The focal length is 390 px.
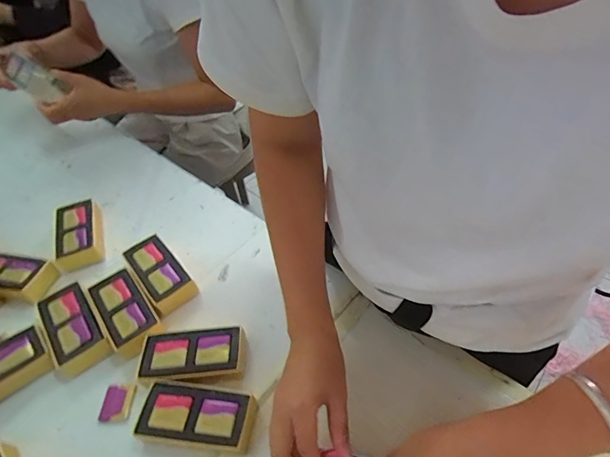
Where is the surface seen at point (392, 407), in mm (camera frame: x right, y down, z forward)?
(104, 212, 449)

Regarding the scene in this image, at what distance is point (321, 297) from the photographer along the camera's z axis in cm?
38.2

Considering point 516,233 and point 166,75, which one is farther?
point 166,75

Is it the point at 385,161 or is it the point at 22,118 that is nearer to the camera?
the point at 385,161

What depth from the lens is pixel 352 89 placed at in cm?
22.9

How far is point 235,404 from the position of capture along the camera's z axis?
419 mm

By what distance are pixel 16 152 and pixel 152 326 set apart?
0.56 m

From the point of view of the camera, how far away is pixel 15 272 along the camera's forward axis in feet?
1.86

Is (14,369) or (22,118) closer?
(14,369)

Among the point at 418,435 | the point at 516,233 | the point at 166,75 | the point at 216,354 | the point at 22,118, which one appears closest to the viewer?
the point at 516,233

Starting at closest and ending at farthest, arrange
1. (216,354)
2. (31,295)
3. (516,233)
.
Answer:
1. (516,233)
2. (216,354)
3. (31,295)

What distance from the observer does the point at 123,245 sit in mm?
623

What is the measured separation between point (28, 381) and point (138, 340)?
0.13 meters

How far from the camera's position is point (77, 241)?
1.971 feet

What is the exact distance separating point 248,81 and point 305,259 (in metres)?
0.17

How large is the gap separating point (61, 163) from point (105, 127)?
138 millimetres

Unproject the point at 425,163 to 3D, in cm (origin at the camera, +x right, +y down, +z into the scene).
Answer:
(7.5, -4.0, 23.4)

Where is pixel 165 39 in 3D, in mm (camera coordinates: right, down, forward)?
(-284, -387, 820)

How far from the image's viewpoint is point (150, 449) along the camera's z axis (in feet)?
1.40

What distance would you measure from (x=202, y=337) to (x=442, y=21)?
0.41m

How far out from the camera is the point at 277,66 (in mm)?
283

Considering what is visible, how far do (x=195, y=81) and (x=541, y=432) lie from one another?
84.0cm

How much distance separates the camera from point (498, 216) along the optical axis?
0.732 feet
